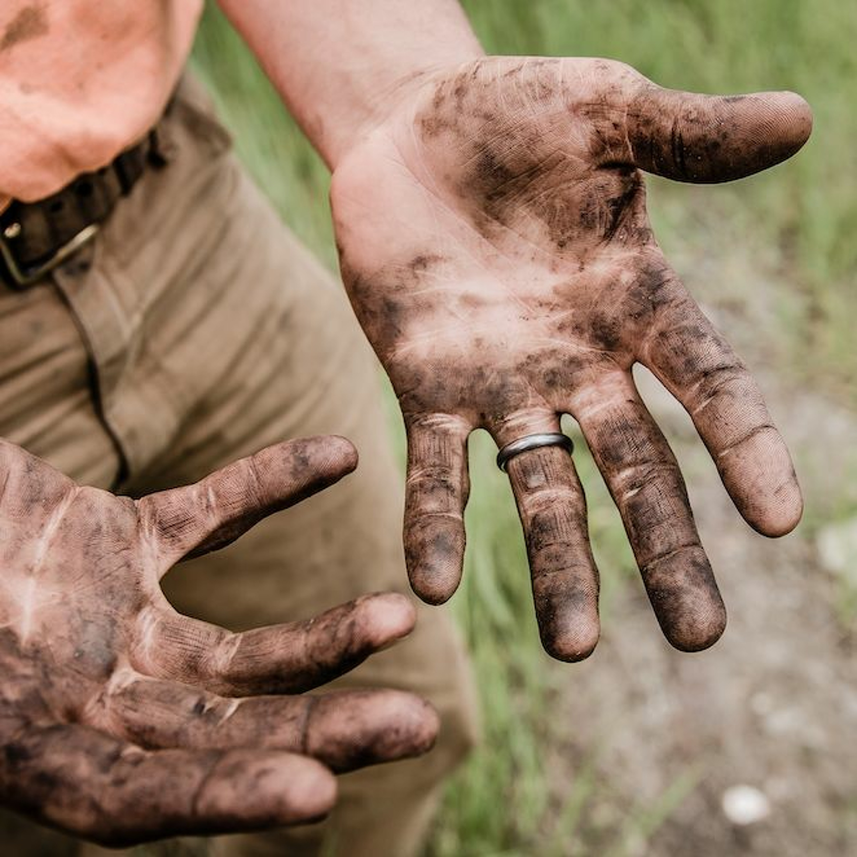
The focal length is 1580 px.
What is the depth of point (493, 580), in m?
0.796
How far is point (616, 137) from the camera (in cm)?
49.3
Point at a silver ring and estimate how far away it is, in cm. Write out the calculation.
Position in the image: (533, 445)
Opposite edges: (497, 454), (569, 437)
Span in pixels = sqrt((569 - 497)^2 + (454 - 437)^2) = 74 px
True span: about 2.3 cm
Depth = focal length * true span / span in pixels = 1580 * 2.3 / 74 = 49.1 cm
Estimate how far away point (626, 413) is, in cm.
49.6
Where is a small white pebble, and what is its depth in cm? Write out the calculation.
Position in the image: (745, 805)
Opposite edges: (721, 800), (770, 810)
Span in pixels = sqrt((770 - 721)^2 + (810 - 800)^2) = 50 px
True span: about 2.3 cm
Depth = focal length * true span / span in pixels = 1580 * 2.3 / 50 = 72.7 cm
